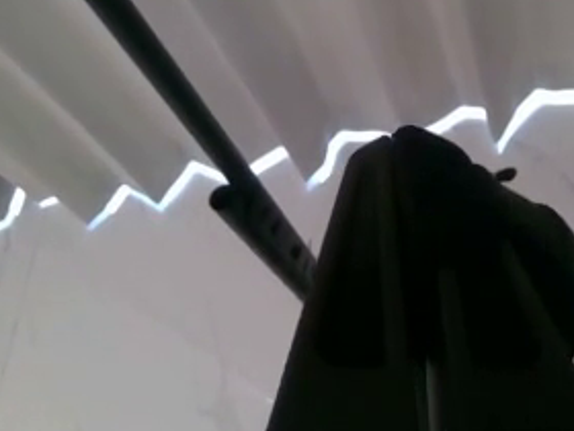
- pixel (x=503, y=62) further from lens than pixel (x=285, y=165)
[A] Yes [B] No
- B
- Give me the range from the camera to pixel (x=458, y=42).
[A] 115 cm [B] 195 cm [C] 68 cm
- A
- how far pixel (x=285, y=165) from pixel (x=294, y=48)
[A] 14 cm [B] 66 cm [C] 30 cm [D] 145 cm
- C
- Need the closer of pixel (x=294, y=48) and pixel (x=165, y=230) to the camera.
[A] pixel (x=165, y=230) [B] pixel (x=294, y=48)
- B
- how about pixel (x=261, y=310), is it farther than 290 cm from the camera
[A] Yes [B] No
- B
